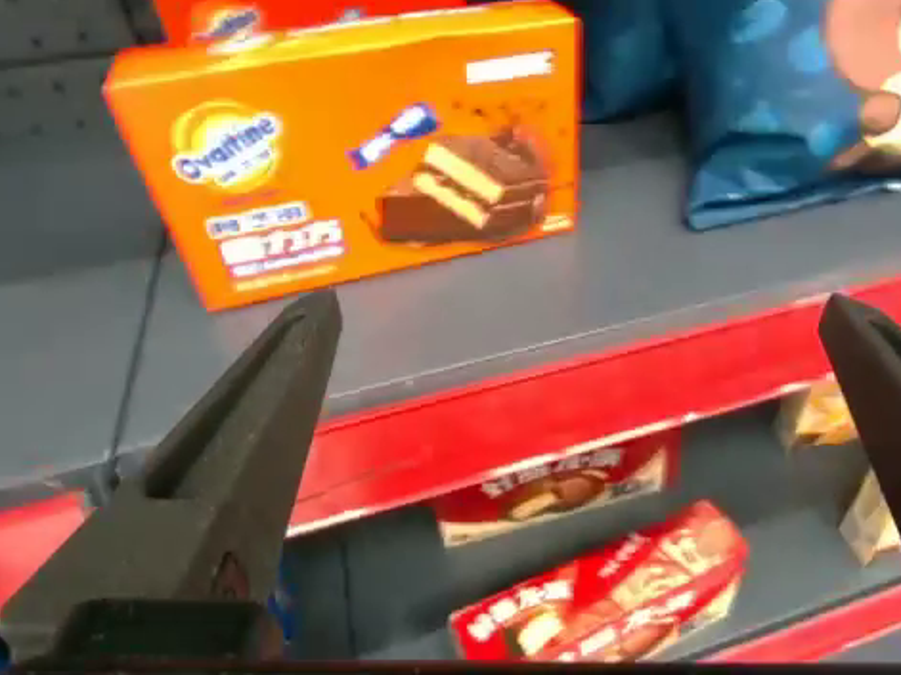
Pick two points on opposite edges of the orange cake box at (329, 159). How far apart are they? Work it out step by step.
Physical size ≈ 17.9 cm
Opposite edges: (146, 183), (576, 127)
Apparent size = √((576 − 146)² + (183 − 127)²) = 434 px
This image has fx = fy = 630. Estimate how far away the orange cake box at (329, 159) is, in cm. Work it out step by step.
Distance from the camera = focal length × physical size ÷ apparent size = 630 × 17.9 ÷ 434 = 26.0 cm
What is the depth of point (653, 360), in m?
0.265
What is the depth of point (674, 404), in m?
0.276
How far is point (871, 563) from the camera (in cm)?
61.4
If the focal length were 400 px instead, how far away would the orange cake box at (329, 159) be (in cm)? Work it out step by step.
Distance from the camera = focal length × physical size ÷ apparent size = 400 × 17.9 ÷ 434 = 16.5 cm
